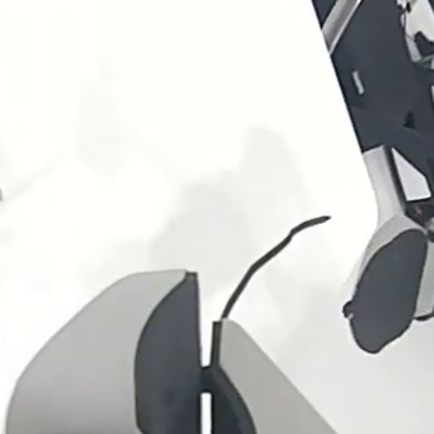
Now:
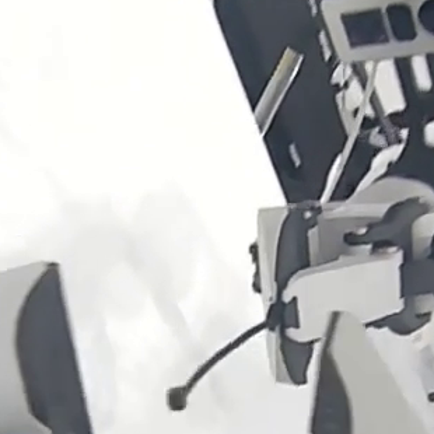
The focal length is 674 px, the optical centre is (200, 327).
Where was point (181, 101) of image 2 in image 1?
[257, 22]
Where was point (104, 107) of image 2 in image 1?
[183, 28]
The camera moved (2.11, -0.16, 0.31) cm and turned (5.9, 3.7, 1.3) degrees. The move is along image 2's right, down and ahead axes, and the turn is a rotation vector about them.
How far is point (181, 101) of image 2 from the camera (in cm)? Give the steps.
In image 1: (257, 22)
Lens distortion: small
Without the rotation = (257, 22) rotated by (-5.9, -3.7, -1.3) degrees = (206, 102)
Shift in x = 206 - 181 = 25 px
Pixels from centre = 206 - 200 = 6 px
Depth = (focal length · move right - pixels from centre · move ahead) / shift = (674 · 2.11 - 6 · 0.31) / 25 = (1422.14 - 1.86) / 25 = 1420.28 / 25 = 56.8 cm
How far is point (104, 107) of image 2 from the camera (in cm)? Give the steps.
In image 1: (183, 28)
Lens distortion: small
Without the rotation = (183, 28) rotated by (-5.9, -3.7, -1.3) degrees = (135, 108)
Shift in x = 135 - 104 = 31 px
Pixels from centre = 135 - 200 = -65 px
Depth = (focal length · move right - pixels from centre · move ahead) / shift = (674 · 2.11 - (-65) · 0.31) / 31 = (1422.14 - (-20.15)) / 31 = 1442.29 / 31 = 46.5 cm
